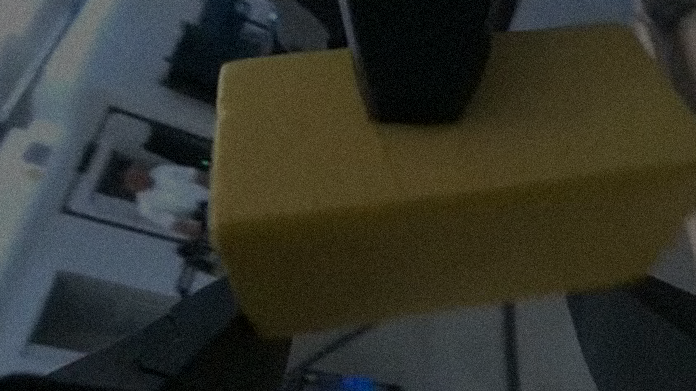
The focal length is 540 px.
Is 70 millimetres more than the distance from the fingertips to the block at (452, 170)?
Yes

